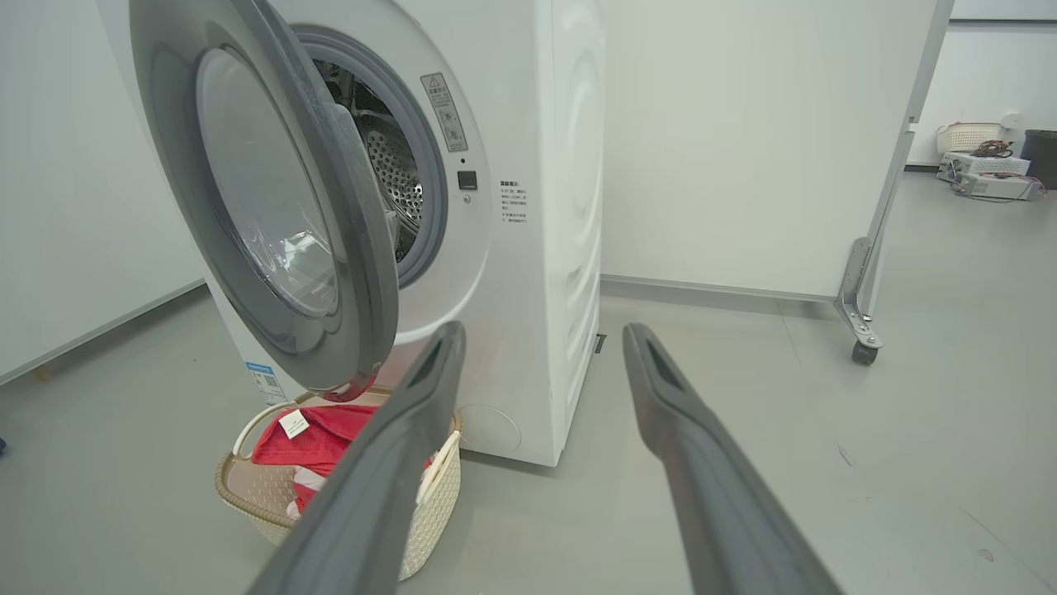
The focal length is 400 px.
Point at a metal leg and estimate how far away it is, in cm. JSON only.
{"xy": [868, 341], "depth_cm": 82.8}
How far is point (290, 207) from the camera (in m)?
0.59
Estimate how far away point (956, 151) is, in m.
2.21
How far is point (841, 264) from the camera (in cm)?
90.9
